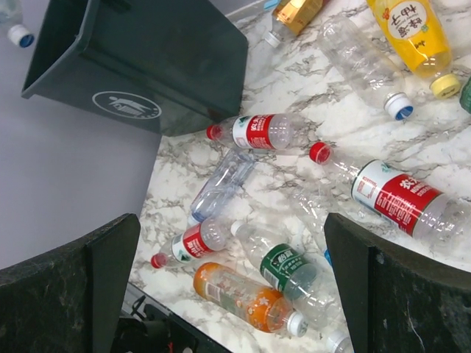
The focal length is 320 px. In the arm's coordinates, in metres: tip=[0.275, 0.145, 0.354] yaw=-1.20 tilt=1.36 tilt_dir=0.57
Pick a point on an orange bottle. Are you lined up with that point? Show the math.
Orange bottle: pixel (247, 298)
Going straight down, the gripper lands at: (430, 273)
Offset right in the image ≈ -0.241 m
Offset up in the image ≈ -0.020 m
Image right, in the arm's axes = (cos(yaw), sin(yaw)) = (cos(-1.20), sin(-1.20)) = (0.362, -0.932)
Image up, in the arm's axes = (-sin(yaw), cos(yaw)) = (0.932, 0.362)
Move = offset right × image right + offset up × image up = -0.241 × (0.362, -0.932) + (-0.020) × (0.932, 0.362) = (-0.106, 0.217) m
New position = tip + move = (0.275, 0.145) + (-0.106, 0.217) = (0.169, 0.362) m
Length of the move = √((-0.106)² + 0.217²) = 0.242 m
Lined up (within 0.02 m)? 0.242 ≥ 0.02, so no
